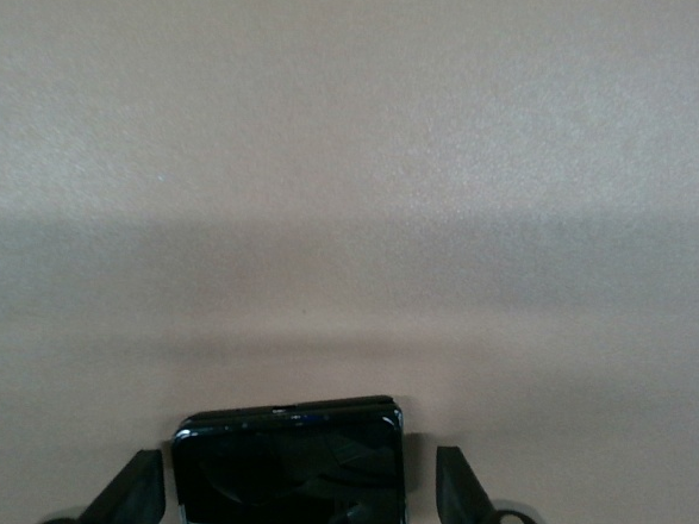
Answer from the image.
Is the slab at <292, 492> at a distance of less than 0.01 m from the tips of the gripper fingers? No
